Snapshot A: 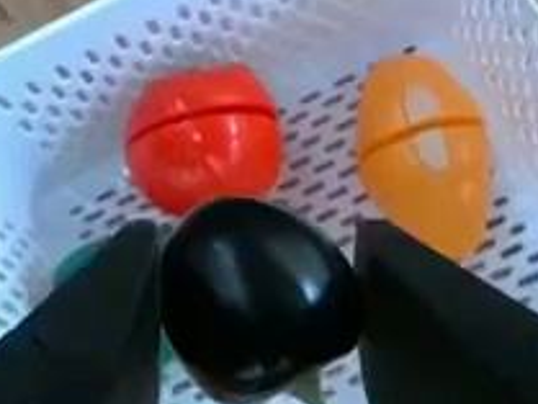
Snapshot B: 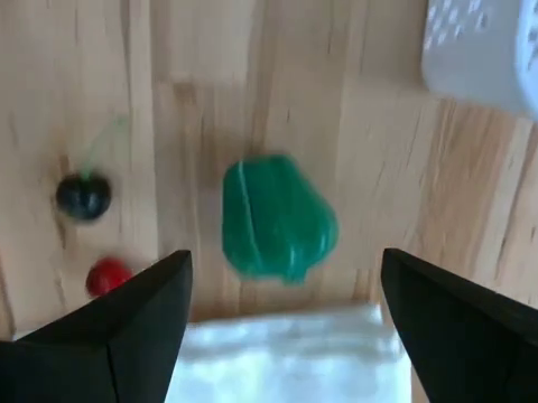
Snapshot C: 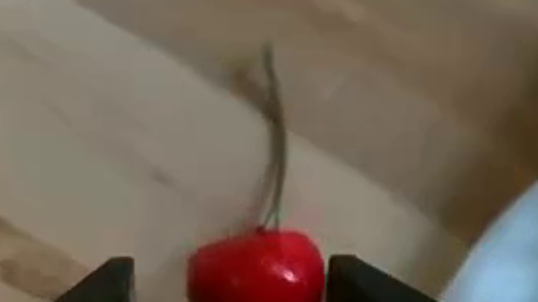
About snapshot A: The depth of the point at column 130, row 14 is 10.1 inches.
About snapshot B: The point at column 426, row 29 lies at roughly 6.0 inches from the camera.
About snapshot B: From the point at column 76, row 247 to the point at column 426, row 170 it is 7.2 inches.
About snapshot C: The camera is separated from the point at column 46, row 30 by 4.1 inches.
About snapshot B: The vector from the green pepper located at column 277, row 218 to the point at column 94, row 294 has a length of 4.1 inches.
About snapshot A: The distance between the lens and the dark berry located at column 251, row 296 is 3.9 inches.
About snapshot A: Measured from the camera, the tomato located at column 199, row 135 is 10.6 inches away.
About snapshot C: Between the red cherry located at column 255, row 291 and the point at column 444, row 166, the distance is 1.5 inches.
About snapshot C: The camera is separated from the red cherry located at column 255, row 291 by 4.1 inches.
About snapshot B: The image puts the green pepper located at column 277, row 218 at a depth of 5.8 inches.
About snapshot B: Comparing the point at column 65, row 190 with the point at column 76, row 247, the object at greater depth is the point at column 76, row 247.
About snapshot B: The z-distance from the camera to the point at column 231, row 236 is 6.1 inches.
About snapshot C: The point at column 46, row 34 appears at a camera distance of 4.1 inches.
